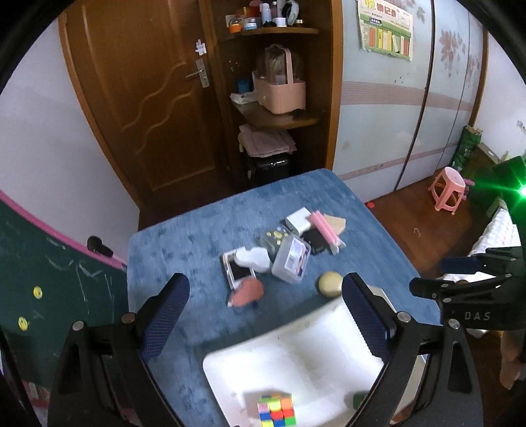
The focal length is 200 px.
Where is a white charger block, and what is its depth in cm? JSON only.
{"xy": [296, 221], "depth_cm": 45.9}
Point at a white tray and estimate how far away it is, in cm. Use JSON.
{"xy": [318, 358], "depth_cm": 29.4}
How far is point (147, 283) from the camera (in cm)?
41.7
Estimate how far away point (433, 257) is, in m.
1.020
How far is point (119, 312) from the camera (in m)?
0.453
